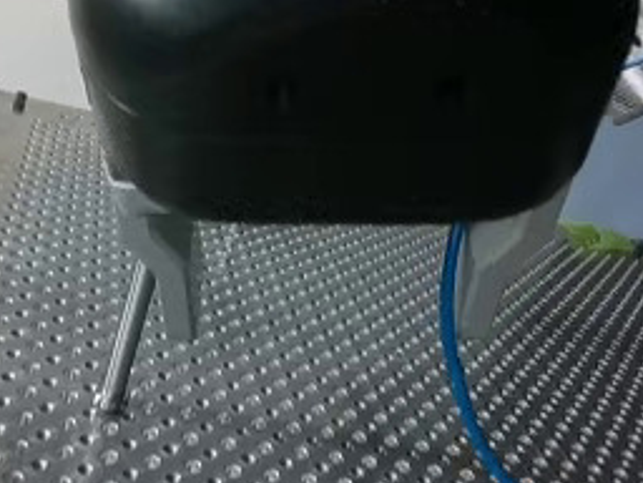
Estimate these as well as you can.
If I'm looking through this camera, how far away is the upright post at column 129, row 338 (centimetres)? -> About 35.7 centimetres
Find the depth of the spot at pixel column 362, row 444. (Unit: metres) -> About 0.421 metres
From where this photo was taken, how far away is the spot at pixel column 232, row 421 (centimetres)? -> About 39.7 centimetres
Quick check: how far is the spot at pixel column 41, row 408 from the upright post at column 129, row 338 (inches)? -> About 2.2 inches
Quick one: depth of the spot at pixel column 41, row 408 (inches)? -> About 14.1 inches
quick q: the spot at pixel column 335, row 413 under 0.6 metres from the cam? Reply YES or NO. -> YES
